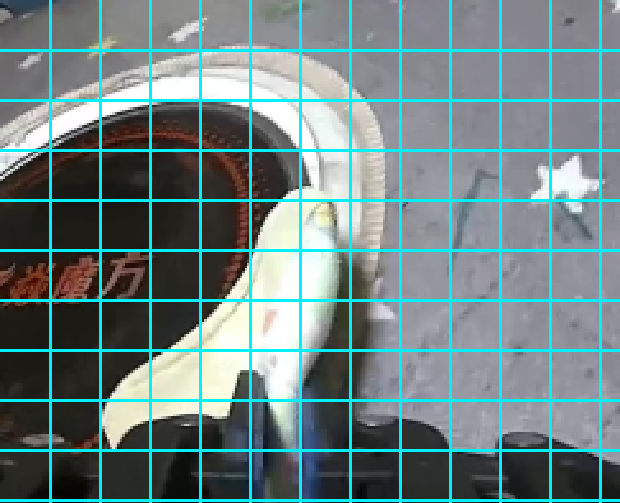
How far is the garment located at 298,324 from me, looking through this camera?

The camera is 150 millimetres from the garment located at 298,324.

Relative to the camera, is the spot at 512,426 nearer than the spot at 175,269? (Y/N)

Y

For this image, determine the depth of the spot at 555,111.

About 227 millimetres from the camera.

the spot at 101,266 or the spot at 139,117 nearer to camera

Looks like the spot at 101,266.

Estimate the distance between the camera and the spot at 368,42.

It's 301 millimetres away.

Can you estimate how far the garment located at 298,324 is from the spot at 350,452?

Just about 53 millimetres.

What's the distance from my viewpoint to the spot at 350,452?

Approximately 100 millimetres.

